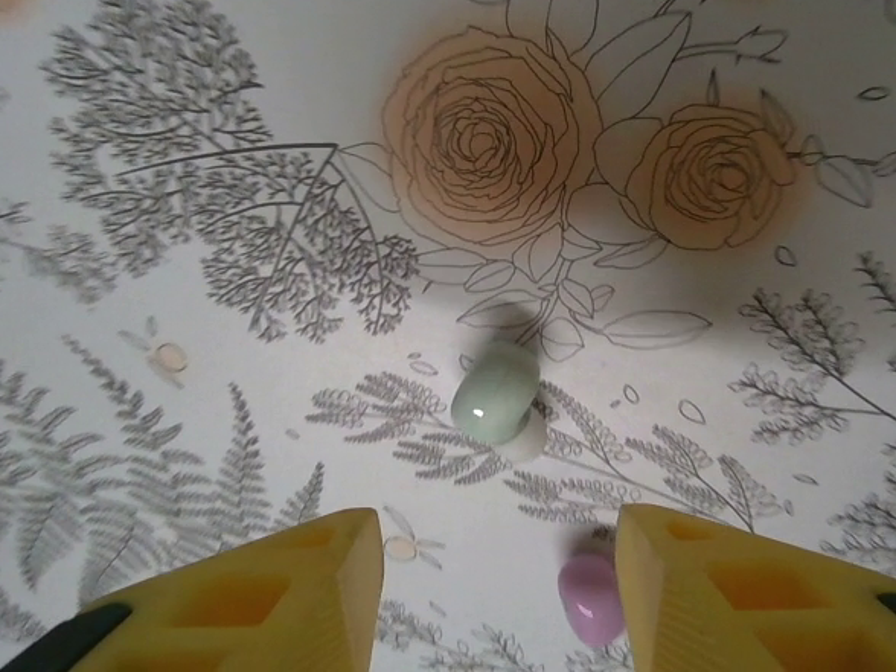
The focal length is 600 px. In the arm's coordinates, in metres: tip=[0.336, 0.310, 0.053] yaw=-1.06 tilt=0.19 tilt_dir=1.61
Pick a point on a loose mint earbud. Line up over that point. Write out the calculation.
Loose mint earbud: at (496, 392)
Going straight down, the gripper lands at: (521, 431)
Error right in the picture ≈ -0.005 m
Error up in the picture ≈ 0.010 m
Picture right, in the arm's axes = (cos(yaw), sin(yaw)) = (cos(-1.06), sin(-1.06)) = (0.489, -0.872)
Picture up, in the arm's axes = (-sin(yaw), cos(yaw)) = (0.872, 0.489)
Move = error right * picture right + error up * picture up = -0.005 * (0.489, -0.872) + 0.010 * (0.872, 0.489) = (0.006, 0.009) m
Target = tip + move = (0.336, 0.310) + (0.006, 0.009) = (0.342, 0.319) m
Distance to move = sqrt(0.006^2 + 0.009^2) = 0.011 m
Already lined up (within 0.02 m)? 0.011 < 0.02, so yes
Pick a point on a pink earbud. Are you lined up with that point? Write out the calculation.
Pink earbud: at (592, 598)
Going straight down, the gripper lands at: (521, 431)
Error right in the picture ≈ 0.015 m
Error up in the picture ≈ -0.042 m
Picture right, in the arm's axes = (cos(yaw), sin(yaw)) = (cos(-1.06), sin(-1.06)) = (0.489, -0.872)
Picture up, in the arm's axes = (-sin(yaw), cos(yaw)) = (0.872, 0.489)
Move = error right * picture right + error up * picture up = 0.015 * (0.489, -0.872) + (-0.042) * (0.872, 0.489) = (-0.029, -0.034) m
Target = tip + move = (0.336, 0.310) + (-0.029, -0.034) = (0.307, 0.276) m
Distance to move = sqrt((-0.029)^2 + (-0.034)^2) = 0.045 m
Lined up (within 0.02 m)? 0.045 >= 0.02, so no
